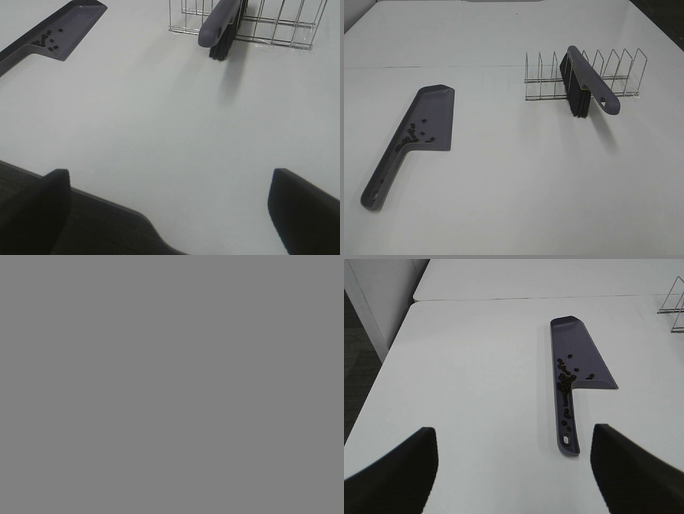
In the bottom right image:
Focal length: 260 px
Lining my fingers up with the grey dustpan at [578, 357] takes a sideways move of 13.5 cm to the right.
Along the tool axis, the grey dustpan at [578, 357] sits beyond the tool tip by 39.8 cm.
